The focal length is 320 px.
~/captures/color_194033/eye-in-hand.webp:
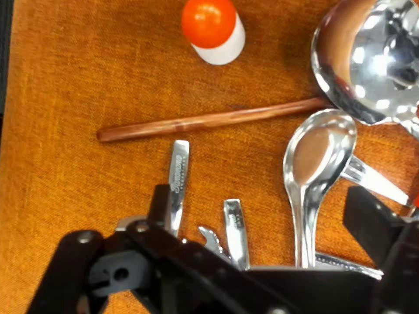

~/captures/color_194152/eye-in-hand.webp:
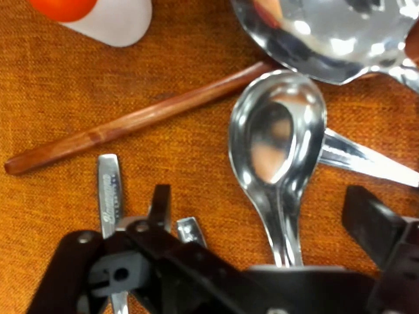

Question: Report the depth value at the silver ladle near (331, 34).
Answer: 10.6 cm

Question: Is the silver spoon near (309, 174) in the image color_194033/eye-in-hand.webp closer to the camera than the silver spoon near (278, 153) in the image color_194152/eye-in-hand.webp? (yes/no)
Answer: No

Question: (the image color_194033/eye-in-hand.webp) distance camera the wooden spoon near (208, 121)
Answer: 21.3 cm

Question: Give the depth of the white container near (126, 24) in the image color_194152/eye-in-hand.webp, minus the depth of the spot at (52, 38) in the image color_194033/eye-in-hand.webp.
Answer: -10.3 cm

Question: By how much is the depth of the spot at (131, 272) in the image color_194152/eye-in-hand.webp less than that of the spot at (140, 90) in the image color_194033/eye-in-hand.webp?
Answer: 11.7 cm

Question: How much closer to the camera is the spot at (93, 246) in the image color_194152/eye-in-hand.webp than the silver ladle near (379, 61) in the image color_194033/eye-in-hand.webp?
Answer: 5.6 cm

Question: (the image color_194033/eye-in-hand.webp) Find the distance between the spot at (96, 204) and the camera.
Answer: 24.9 cm

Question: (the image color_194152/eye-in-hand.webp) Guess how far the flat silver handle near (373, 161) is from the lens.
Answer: 14.0 cm

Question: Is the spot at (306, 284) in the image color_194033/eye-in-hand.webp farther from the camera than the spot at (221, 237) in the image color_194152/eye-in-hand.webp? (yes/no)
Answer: No

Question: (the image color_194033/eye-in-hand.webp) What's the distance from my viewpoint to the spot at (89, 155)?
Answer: 24.6 cm

